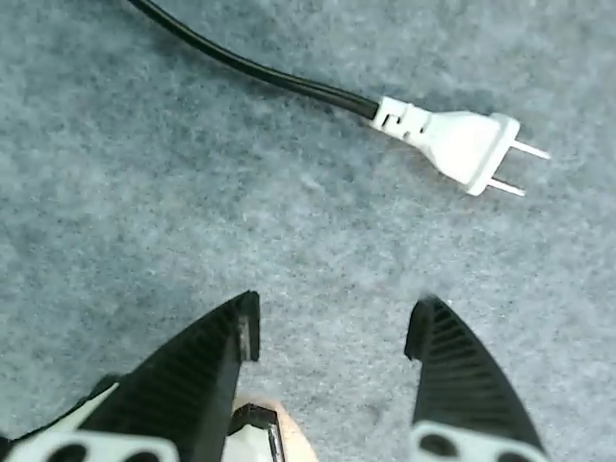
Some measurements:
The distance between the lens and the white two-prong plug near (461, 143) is 12.8cm.
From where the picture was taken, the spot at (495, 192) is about 14.6cm away.
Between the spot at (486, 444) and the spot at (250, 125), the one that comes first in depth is the spot at (486, 444).
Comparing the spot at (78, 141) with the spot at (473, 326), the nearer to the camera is the spot at (78, 141).
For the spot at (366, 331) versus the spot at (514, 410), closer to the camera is the spot at (514, 410).
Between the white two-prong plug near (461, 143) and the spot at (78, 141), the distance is 11.7cm.
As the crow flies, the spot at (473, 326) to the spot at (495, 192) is 5.2cm.
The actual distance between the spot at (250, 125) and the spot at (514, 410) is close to 10.2cm.
